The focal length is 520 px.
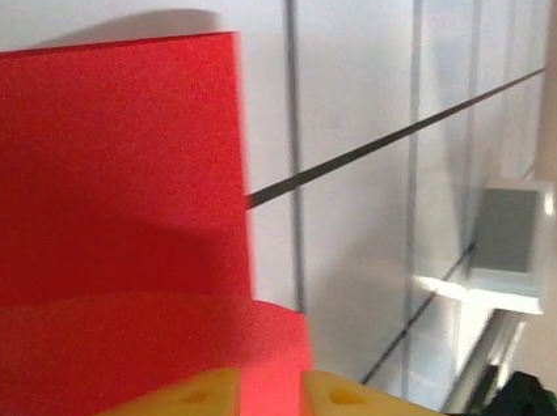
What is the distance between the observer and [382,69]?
0.637 ft

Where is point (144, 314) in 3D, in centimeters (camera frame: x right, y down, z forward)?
(-2.6, 2.1, 10.1)

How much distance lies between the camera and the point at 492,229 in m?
0.356

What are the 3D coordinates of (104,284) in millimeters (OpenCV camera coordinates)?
(-33, 14, 96)

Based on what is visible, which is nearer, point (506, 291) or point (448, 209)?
point (448, 209)

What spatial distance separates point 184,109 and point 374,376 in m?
0.169

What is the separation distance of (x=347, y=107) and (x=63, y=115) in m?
0.109

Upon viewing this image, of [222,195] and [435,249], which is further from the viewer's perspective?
[435,249]

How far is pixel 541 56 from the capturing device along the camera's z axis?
20.63 inches

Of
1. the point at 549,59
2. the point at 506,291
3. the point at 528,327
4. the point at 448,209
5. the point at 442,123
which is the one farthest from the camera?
the point at 528,327

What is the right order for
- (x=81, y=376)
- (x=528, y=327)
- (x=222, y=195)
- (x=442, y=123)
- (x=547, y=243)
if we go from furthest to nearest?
(x=528, y=327), (x=547, y=243), (x=442, y=123), (x=222, y=195), (x=81, y=376)

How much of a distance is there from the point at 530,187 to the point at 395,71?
198mm

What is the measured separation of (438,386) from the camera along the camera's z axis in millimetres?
337

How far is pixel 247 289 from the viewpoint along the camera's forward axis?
13.4 cm

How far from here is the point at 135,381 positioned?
0.335 ft

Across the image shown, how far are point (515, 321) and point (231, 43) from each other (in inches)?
23.28

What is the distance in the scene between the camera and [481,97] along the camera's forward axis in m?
0.331

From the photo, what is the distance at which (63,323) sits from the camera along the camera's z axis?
0.089m

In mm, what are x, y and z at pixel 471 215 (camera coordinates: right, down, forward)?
(127, 5, 348)

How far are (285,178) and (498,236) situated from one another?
0.253m

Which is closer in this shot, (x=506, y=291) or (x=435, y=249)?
(x=435, y=249)

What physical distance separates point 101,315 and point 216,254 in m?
0.034

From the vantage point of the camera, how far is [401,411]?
0.245 feet
